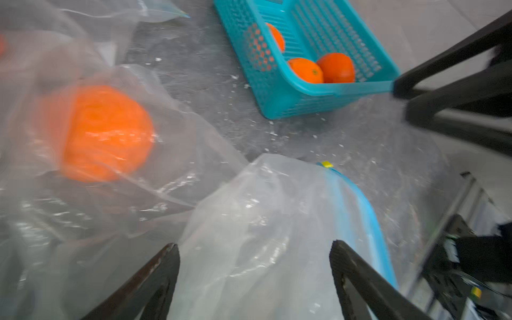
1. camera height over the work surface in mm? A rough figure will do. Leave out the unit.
206
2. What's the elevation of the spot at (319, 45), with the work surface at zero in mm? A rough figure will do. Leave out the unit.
24
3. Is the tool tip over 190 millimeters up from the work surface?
nope
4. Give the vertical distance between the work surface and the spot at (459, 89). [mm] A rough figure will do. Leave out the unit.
181
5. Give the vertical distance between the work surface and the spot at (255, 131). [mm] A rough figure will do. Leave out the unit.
0
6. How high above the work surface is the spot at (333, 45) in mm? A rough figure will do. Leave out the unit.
45
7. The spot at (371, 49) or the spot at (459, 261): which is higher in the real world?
spot at (371, 49)
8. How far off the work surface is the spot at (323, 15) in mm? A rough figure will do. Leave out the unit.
60
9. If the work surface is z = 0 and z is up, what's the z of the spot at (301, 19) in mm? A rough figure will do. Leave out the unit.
21
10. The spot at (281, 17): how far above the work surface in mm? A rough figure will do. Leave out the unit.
0
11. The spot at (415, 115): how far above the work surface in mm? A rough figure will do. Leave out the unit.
160
